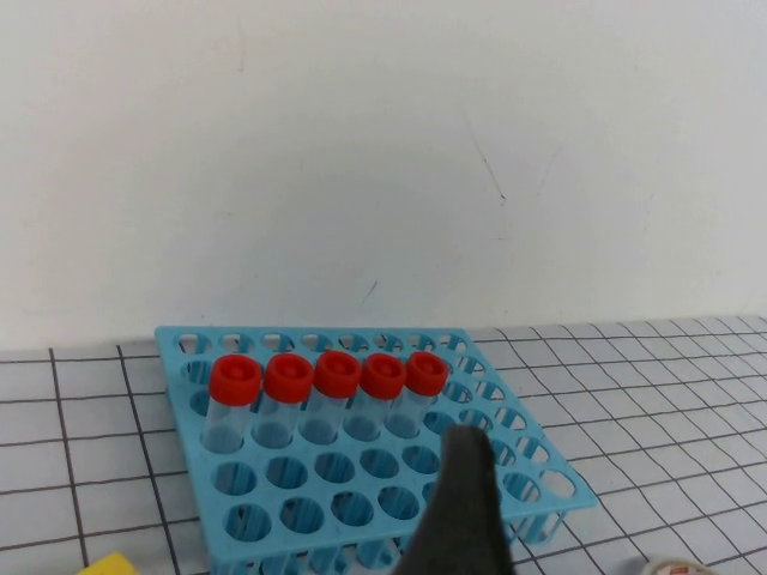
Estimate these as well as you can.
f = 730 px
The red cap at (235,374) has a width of 3 centimeters.
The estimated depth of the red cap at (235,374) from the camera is 44 centimeters.
